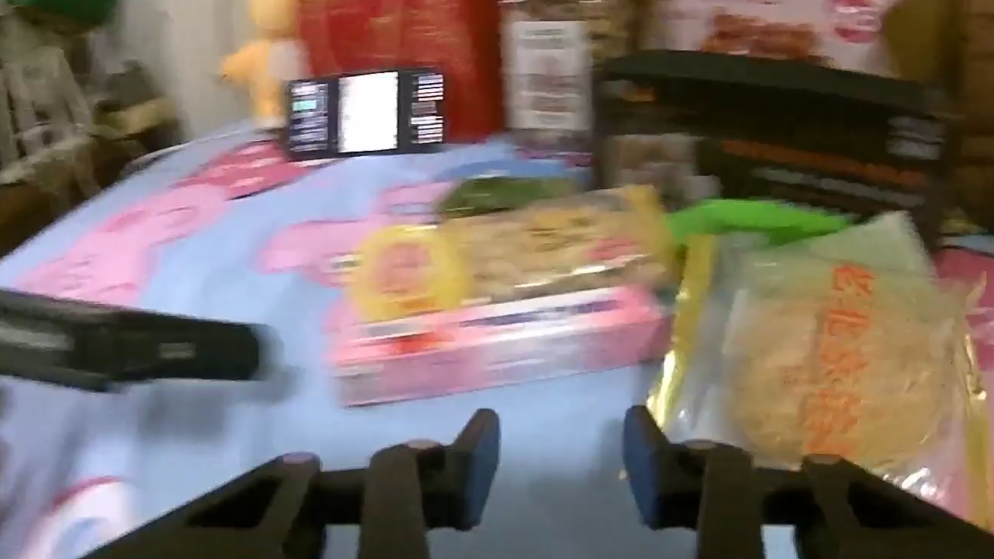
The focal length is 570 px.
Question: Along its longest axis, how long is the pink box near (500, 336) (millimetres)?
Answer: About 120 mm.

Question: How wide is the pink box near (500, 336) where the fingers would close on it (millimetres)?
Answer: About 30 mm.

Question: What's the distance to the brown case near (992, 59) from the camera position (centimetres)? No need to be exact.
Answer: About 33 cm.

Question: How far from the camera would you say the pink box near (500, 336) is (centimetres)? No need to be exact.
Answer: About 20 cm.

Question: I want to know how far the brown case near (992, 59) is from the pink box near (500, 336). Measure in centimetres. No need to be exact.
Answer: About 44 cm.

